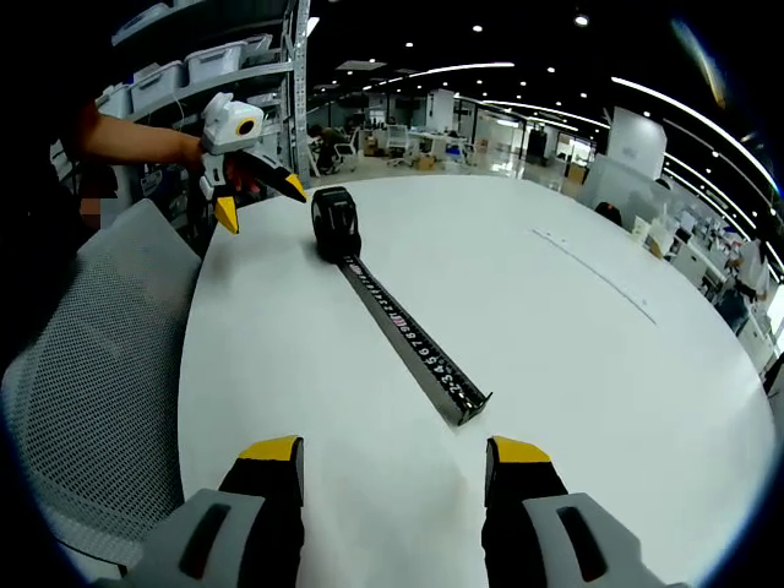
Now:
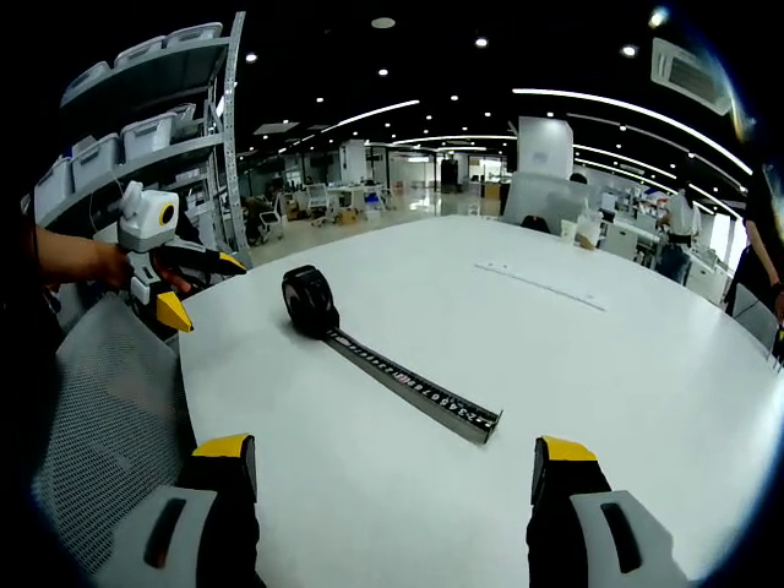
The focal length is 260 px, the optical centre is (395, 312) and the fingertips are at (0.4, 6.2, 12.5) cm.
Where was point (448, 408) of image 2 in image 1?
[432, 369]
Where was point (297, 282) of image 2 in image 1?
[322, 200]
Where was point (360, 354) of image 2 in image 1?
[367, 286]
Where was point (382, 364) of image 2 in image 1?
[384, 301]
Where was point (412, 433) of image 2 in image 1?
[384, 384]
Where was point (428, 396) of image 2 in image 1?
[416, 348]
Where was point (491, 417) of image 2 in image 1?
[477, 396]
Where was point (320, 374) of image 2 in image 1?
[324, 299]
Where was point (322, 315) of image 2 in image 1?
[343, 238]
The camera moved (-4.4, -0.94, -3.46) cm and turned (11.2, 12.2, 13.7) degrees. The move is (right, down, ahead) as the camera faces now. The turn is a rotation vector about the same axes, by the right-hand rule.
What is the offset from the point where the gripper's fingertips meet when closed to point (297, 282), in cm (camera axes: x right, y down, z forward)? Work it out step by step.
Same point in image 1: (322, 200)
Lens distortion: small
With the camera's turn undone = (322, 200) rotated by (-11.2, -12.2, -13.7) degrees = (244, 276)
Disparity in x = 244 - 297 = -53 px
Pixels from centre = 244 - 395 = -151 px
Depth = (focal length * move right - pixels from centre * move ahead) / disparity = (260 * (-4.4) - (-151) * (-3.46)) / (-53) = (-1144 - 522.46) / (-53) = -1666.46 / (-53) = 31.4 cm
Right of the camera: about -12.6 cm
Down from the camera: about -3.8 cm
Offset = (right, down, depth) - fingertips = (-12.6, -3.8, 31.4) - (0.4, 6.2, 12.5) = (-13.0, -10.0, 18.9) cm
Between the fingers? no
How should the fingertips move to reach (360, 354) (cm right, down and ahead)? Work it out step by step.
Same point in image 1: (367, 286)
Lens distortion: small
With the camera's turn undone = (367, 286) rotated by (-11.2, -12.2, -13.7) degrees = (310, 351)
Disparity in x = 310 - 360 = -50 px
Pixels from centre = 310 - 395 = -85 px
Depth = (focal length * move right - pixels from centre * move ahead) / disparity = (260 * (-4.4) - (-85) * (-3.46)) / (-50) = (-1144 - 294.1) / (-50) = -1438.1 / (-50) = 28.8 cm
Right of the camera = (x - centre x) * depth / focal length = (360 - 395) * 28.8 / 260 = -3.9 cm
Down from the camera = (y - centre y) * depth / focal length = (354 - 312) * 28.8 / 260 = 4.7 cm
Offset = (right, down, depth) - fingertips = (-3.9, 4.7, 28.8) - (0.4, 6.2, 12.5) = (-4.3, -1.5, 16.3) cm
Between the fingers? no
